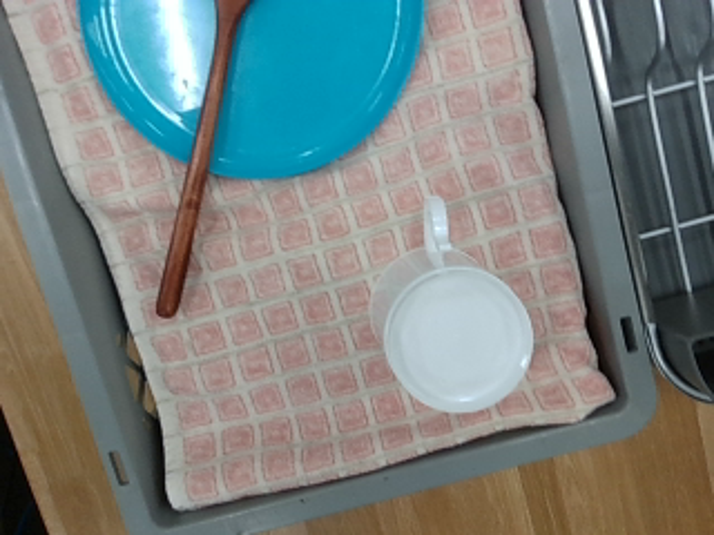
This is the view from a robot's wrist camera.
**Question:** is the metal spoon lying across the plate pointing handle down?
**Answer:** handle is down, but it's wooden, not metal

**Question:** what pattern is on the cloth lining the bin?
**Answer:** It has a grid of pink squares on a cream background.

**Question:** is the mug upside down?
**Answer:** Yes, the mug is sitting with its base facing up.

**Question:** Tell me the distance between the camera and point column 170, row 172. [metres] Roughly is fine.
**Answer:** It's about 0.38m away.

**Question:** The pink checked cloth seen at column 313, row 290 — depth in metres? Roughly is fine.
**Answer:** I'd estimate 0.38m.

